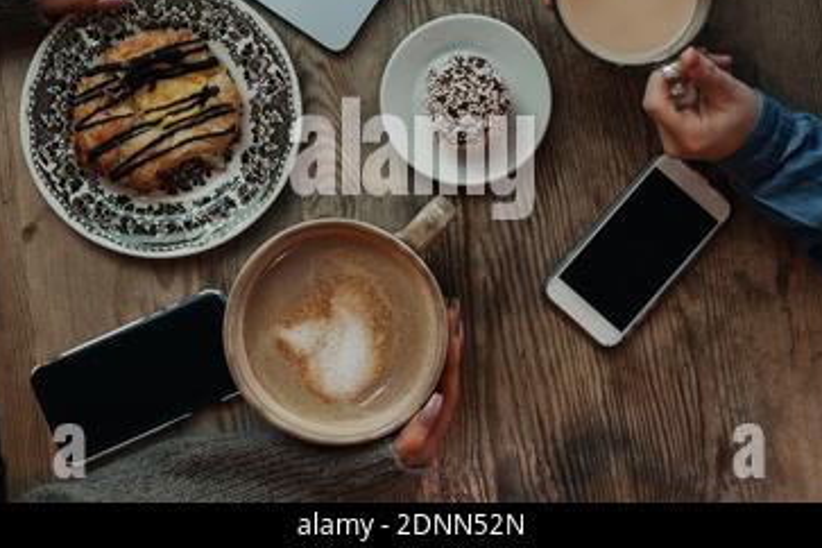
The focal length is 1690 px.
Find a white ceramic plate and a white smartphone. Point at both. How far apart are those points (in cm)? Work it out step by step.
White ceramic plate: pixel (213, 189), depth ≈ 115.5 cm
White smartphone: pixel (637, 250), depth ≈ 115.0 cm
Offset in the image plane ≈ 29.1 cm
Depth offset = 115.5 - 115.0 = 0.5 cm
Total distance = sqrt(offset in the image plane^2 + depth offset^2) = sqrt(29.1^2 + 0.5^2) = 29.1 cm
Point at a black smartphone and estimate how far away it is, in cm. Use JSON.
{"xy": [139, 377], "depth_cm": 113.9}
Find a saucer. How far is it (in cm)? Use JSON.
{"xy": [413, 100], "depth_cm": 115.8}
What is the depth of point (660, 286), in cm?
115.1
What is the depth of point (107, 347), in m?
1.140
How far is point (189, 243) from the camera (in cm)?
114.6
